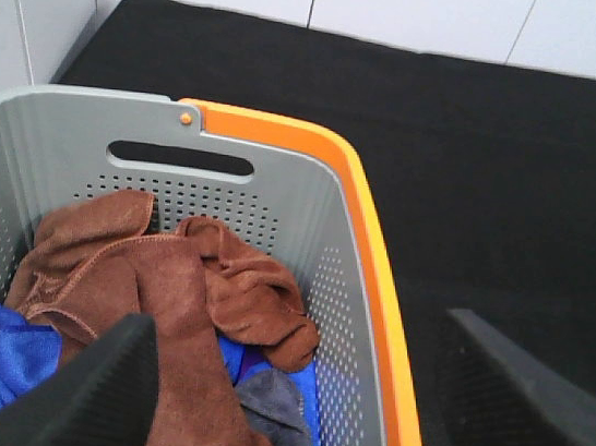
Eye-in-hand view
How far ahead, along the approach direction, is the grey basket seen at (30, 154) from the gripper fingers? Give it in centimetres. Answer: 29.6 cm.
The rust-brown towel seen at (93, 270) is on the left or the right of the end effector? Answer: Left.
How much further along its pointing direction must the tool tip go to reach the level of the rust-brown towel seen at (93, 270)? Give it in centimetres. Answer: 24.8 cm.
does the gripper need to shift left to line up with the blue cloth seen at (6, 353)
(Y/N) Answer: Y.
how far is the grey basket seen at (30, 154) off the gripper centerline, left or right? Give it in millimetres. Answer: Left by 195 mm.
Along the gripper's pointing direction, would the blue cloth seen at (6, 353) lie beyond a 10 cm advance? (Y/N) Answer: Y.
